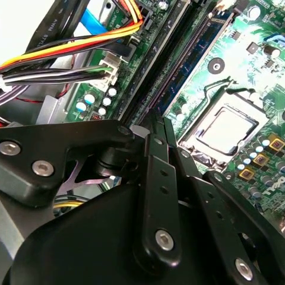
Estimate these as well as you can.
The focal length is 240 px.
Operator: Taking the spot at pixel (153, 137) as the reference, how far behind it is the CPU socket near (228, 126) in depth (centimetres)?
Robot: Around 6.8 centimetres
Operator: So how far is the spot at pixel (170, 242) from the CPU socket near (228, 126) (centimetres)?
Robot: Around 14.5 centimetres
Operator: How far is the spot at pixel (17, 236) from me, looking through this camera (centimetres)?
Robot: Around 6.3 centimetres
Operator: Next: depth of the spot at pixel (46, 61) minus depth of the spot at pixel (93, 236). Answer in centimetres.
Robot: Around 6.0 centimetres
Operator: Estimate the camera's range to the spot at pixel (252, 171). Answer in centimetres.
Robot: Around 21.1 centimetres
